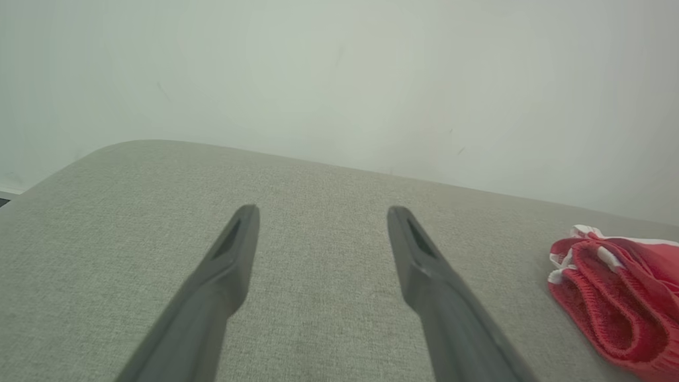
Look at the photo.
[request] Depth of pixel <262, 52> from the viewer?
A: 0.194 m
B: 0.561 m
C: 0.330 m
[reply] B
[request] At what distance from the camera does pixel <384, 30> appear?
A: 0.287 m
B: 0.551 m
[reply] B
[request] distance pixel <668, 196> and pixel <262, 52>
A: 1.833 m
B: 0.884 m
C: 0.426 m
[reply] B
[request] Tell me the distance between the camera and pixel <668, 196>.
A: 0.334 m
B: 0.704 m
[reply] B
[request] How far does pixel <122, 212> lie from the point of view of this shot?
A: 0.683 m
B: 1.058 m
C: 0.285 m
D: 0.441 m
[reply] C
